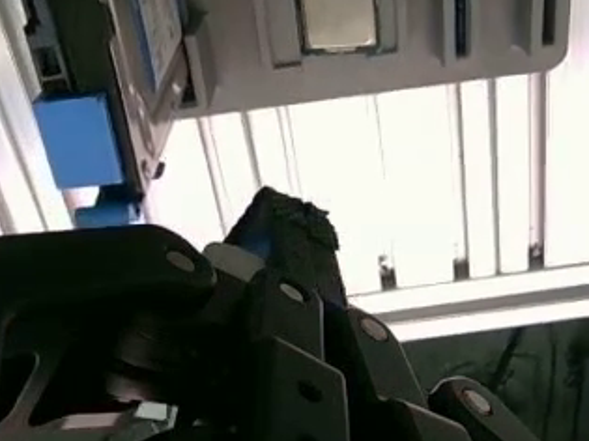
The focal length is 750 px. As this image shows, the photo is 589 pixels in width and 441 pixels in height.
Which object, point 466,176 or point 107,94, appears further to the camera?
point 466,176

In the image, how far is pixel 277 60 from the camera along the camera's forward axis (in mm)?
344

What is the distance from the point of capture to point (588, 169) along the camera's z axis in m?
0.390

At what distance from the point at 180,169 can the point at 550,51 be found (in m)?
0.182

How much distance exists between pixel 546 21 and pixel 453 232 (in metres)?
0.120

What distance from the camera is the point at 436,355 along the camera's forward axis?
1.473 meters

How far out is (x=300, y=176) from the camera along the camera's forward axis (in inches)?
15.29

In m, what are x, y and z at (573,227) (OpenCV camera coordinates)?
(0.147, 0.004, 0.404)

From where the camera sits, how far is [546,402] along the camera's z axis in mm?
1525

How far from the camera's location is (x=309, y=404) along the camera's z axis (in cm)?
9.0

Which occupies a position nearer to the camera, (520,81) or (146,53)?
(146,53)

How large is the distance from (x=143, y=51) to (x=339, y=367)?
148 millimetres

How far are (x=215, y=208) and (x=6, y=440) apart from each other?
310 millimetres

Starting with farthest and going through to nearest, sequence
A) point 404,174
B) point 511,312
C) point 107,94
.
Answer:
point 511,312, point 404,174, point 107,94

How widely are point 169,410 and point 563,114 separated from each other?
317 millimetres

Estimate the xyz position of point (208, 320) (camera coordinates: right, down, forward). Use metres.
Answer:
(-0.013, 0.015, 0.110)

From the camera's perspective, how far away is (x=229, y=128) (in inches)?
14.75

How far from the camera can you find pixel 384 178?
0.390 meters

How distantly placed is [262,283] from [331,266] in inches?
1.21

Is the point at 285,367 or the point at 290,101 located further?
the point at 290,101

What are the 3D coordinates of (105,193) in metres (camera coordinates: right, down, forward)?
(-0.055, -0.008, 0.215)

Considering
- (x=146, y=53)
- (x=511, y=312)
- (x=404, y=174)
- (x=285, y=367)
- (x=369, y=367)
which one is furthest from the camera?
(x=511, y=312)

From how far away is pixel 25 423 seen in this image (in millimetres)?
91
